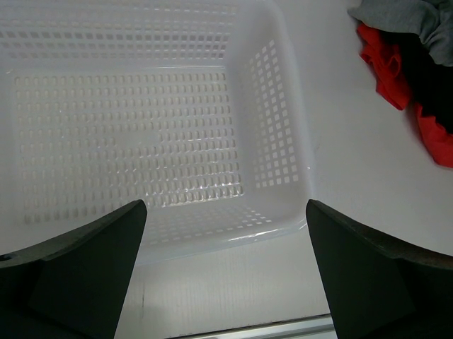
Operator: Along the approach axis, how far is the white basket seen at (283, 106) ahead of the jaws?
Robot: 16.9 cm
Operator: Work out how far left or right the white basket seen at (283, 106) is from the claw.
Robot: 6.2 cm right
